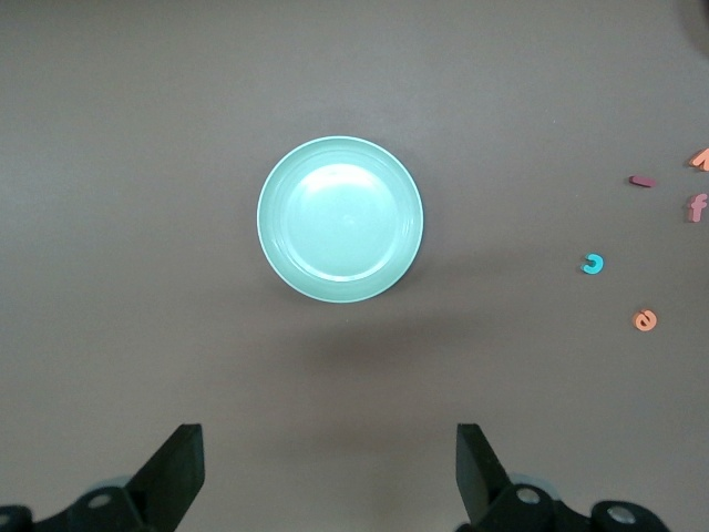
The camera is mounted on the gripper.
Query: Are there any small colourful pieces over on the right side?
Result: Yes, several small colourful pieces lie on the right.
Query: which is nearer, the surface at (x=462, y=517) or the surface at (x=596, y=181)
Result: the surface at (x=596, y=181)
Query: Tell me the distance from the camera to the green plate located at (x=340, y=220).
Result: 20.7 inches
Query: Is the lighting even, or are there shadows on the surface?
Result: Soft shadows are visible
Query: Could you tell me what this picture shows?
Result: A mint green plate sits on a plain grey-brown surface, with a few small colourful letter- or number-like pieces to the right and two black gripper fingers at the bottom.
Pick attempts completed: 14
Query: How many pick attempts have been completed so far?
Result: 14 attempts
